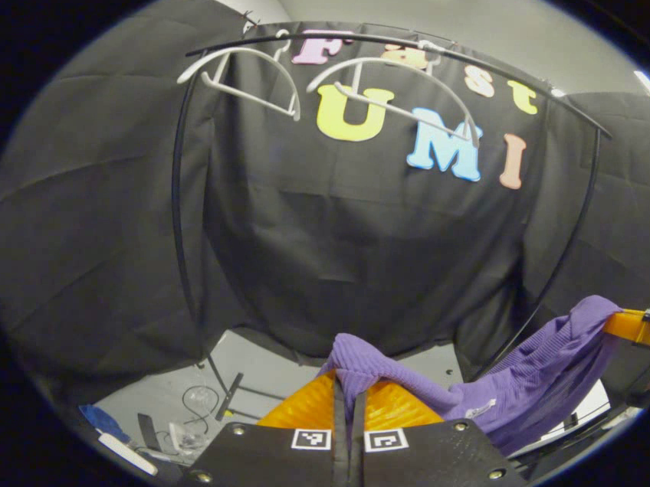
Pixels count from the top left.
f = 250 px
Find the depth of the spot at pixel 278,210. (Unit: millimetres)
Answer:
991mm
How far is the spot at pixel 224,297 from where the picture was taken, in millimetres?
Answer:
1161mm
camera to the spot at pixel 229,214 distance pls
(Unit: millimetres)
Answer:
1041mm
